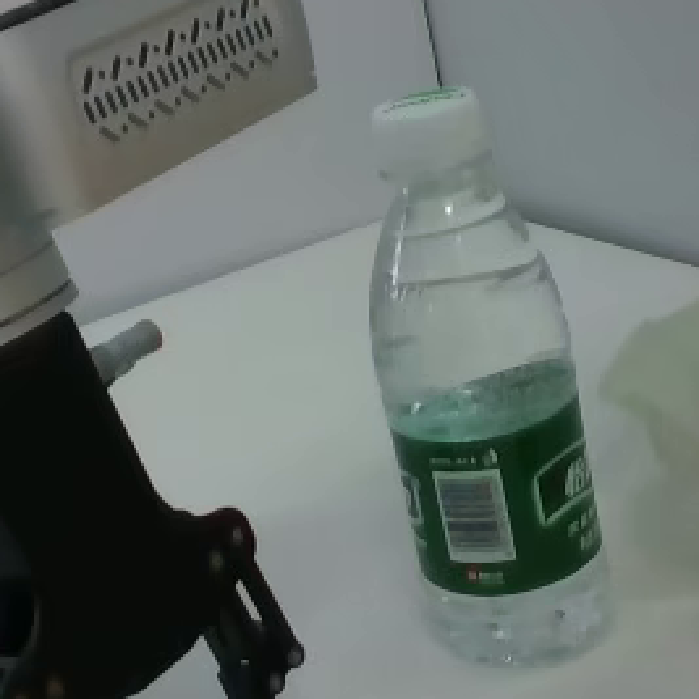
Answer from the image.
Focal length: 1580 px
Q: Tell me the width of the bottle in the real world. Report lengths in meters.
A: 0.059
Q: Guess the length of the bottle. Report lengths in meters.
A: 0.178
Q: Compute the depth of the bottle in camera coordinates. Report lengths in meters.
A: 0.467
